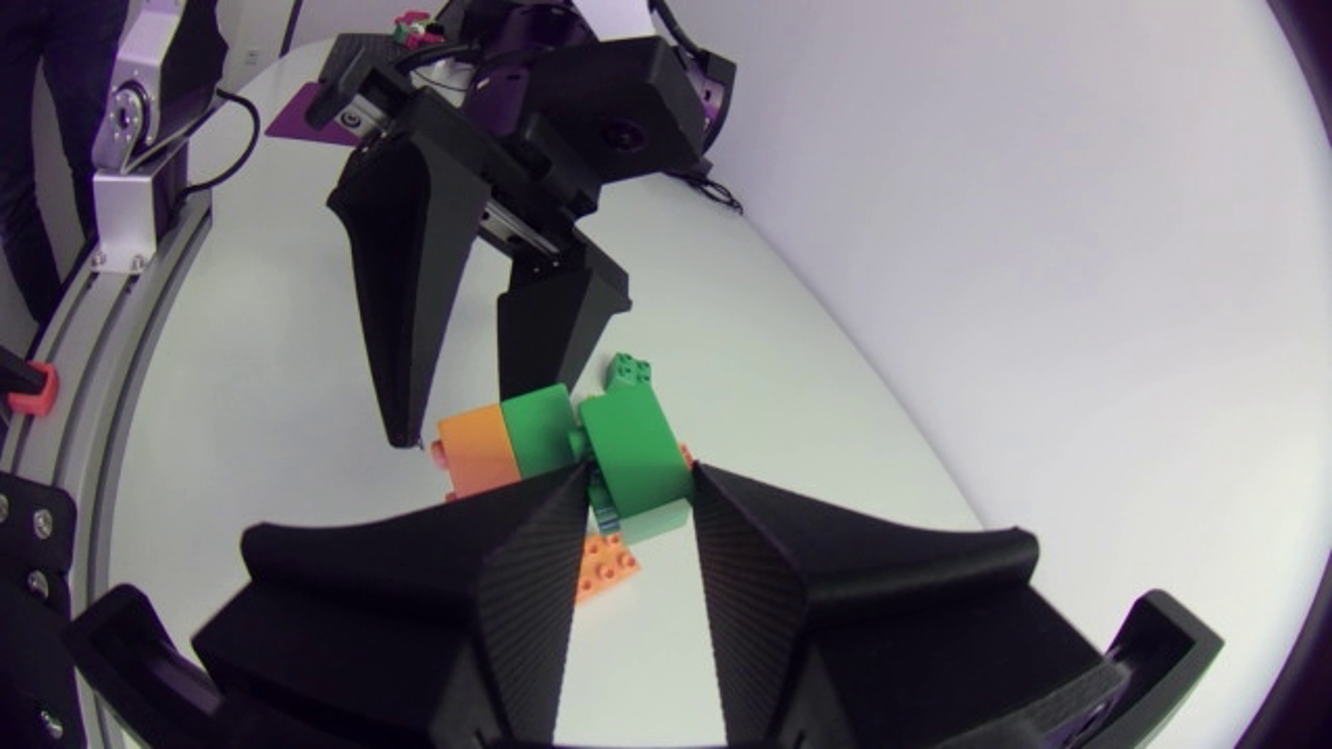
- The green brick at (635, 448) to the orange end brick at (473, 435), how far (inches)? Leave out the unit.
= 2.0
- The green brick at (635, 448), length end to end (inches)? Leave out the unit.
= 1.3
- What's the actual width across the green brick at (635, 448) (inches)? Leave out the unit.
= 0.8
